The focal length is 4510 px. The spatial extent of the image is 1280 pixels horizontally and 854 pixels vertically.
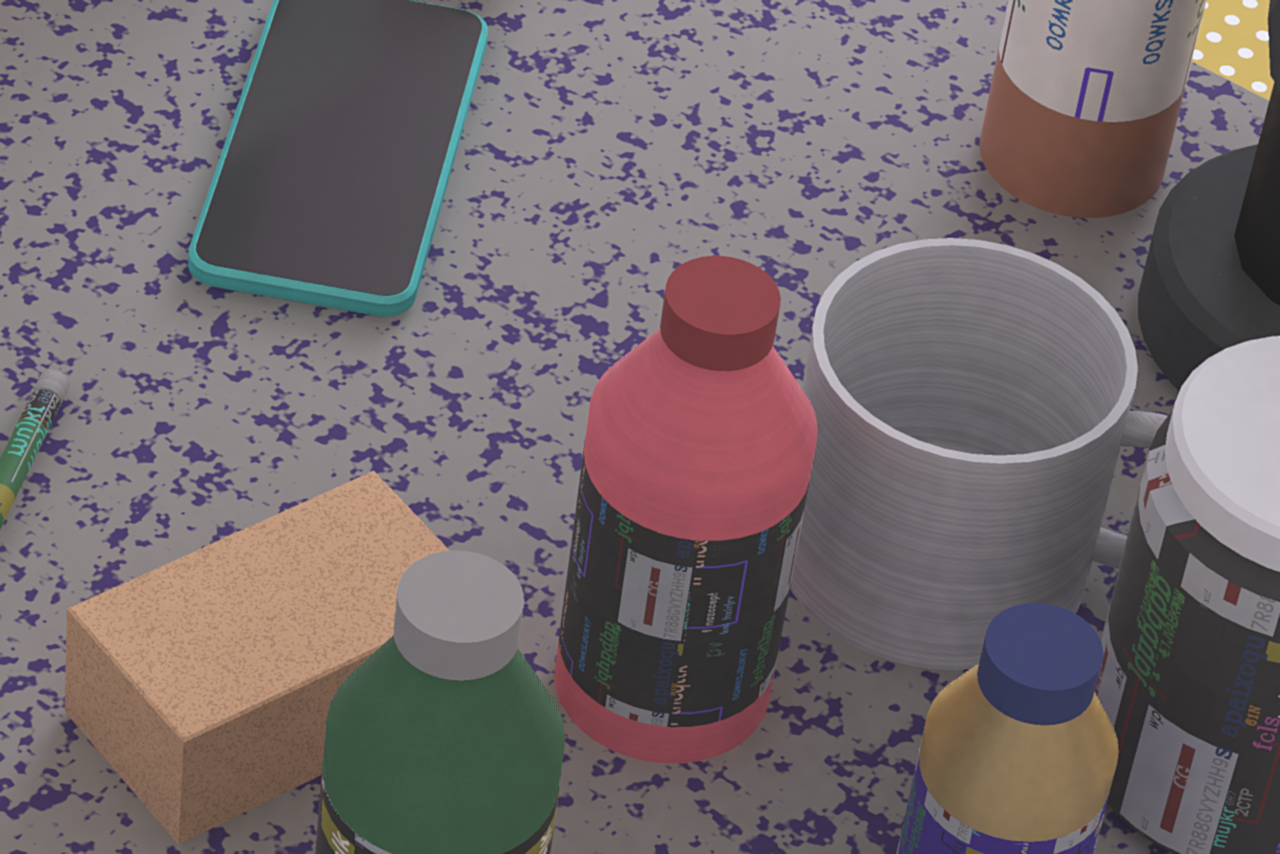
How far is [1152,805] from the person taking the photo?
4.015ft

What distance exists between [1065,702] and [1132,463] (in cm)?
23.4

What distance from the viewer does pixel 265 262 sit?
4.460 feet

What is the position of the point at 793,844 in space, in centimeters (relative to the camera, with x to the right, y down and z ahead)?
(4.2, 11.3, 122.6)

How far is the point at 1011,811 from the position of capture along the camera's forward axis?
1137mm

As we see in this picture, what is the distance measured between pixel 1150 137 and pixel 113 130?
12.76 inches

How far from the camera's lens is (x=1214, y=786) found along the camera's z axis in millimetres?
1207

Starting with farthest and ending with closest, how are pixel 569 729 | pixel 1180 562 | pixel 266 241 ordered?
1. pixel 266 241
2. pixel 569 729
3. pixel 1180 562

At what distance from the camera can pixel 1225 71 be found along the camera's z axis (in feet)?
8.876

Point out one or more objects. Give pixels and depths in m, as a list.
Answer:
- mug (972, 386): 1.321 m

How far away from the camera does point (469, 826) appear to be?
1078mm

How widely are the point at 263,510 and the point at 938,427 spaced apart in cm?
20.2

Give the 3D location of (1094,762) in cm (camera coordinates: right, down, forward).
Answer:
(11.5, 8.5, 114.2)

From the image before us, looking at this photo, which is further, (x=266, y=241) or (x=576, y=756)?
(x=266, y=241)

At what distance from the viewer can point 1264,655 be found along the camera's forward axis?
1.169 m

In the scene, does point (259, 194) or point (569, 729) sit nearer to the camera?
point (569, 729)

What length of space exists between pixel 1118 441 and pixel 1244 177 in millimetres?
172

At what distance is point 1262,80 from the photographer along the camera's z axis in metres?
2.703
